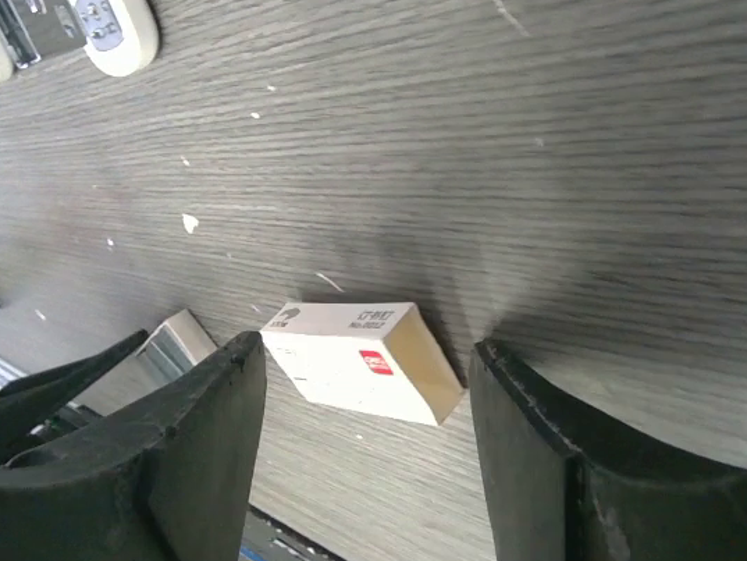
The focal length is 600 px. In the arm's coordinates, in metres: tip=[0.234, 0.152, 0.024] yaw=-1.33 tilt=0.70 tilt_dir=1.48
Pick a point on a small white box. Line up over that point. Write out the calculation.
Small white box: at (358, 354)
Going straight down, the gripper lands at: (365, 350)
Offset right in the picture ≈ -0.003 m
Offset up in the picture ≈ -0.002 m
Picture right, in the arm's axes = (cos(yaw), sin(yaw)) = (cos(-1.33), sin(-1.33)) = (0.238, -0.971)
Picture up, in the arm's axes = (-sin(yaw), cos(yaw)) = (0.971, 0.238)
Move = offset right × picture right + offset up × picture up = -0.003 × (0.238, -0.971) + (-0.002) × (0.971, 0.238) = (-0.003, 0.002) m
Goal = tip + move = (0.234, 0.152) + (-0.003, 0.002) = (0.231, 0.154) m
Distance to move = √((-0.003)² + 0.002²) = 0.004 m
Lined up already (within 0.02 m)? 0.004 < 0.02, so yes
